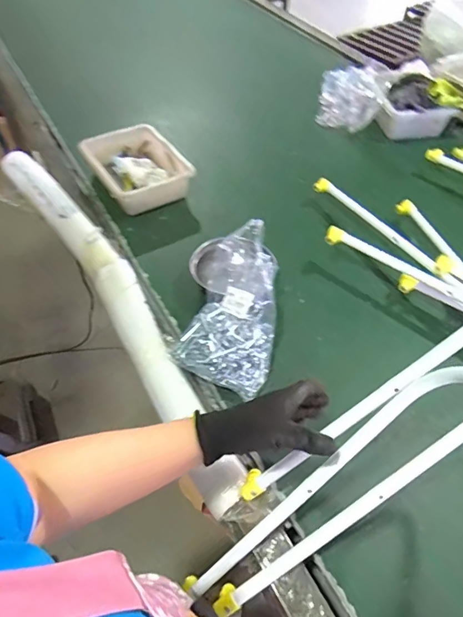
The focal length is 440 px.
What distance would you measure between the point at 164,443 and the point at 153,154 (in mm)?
801

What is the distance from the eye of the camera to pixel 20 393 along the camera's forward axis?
5.178 ft

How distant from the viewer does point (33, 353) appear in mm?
1841

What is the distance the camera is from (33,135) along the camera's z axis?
1192mm

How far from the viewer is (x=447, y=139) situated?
124.9cm

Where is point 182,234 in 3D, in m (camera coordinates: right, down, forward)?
(-0.107, -0.161, 0.959)

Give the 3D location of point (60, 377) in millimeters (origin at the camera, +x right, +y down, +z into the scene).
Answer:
(-649, 263, 1678)

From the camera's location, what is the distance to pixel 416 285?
30.84 inches

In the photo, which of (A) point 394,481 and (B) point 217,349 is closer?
(A) point 394,481

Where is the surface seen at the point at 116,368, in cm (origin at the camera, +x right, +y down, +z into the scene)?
(-43.1, 22.6, 165.9)

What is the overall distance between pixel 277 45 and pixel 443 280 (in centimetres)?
152.4

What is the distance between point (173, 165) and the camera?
103.3 centimetres

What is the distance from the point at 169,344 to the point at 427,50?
203.4cm

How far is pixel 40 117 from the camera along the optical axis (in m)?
1.142

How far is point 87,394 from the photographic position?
1.626 meters

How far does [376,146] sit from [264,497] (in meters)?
0.942

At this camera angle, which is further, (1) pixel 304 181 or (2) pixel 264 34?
(2) pixel 264 34

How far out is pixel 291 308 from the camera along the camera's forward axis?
814 millimetres

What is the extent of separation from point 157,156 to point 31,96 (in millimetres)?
453

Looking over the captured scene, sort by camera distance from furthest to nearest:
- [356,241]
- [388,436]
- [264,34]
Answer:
[264,34]
[356,241]
[388,436]

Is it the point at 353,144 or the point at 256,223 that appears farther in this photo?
the point at 353,144

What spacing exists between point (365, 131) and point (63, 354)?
53.54 inches

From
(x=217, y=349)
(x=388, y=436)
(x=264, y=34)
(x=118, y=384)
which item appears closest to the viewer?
(x=388, y=436)
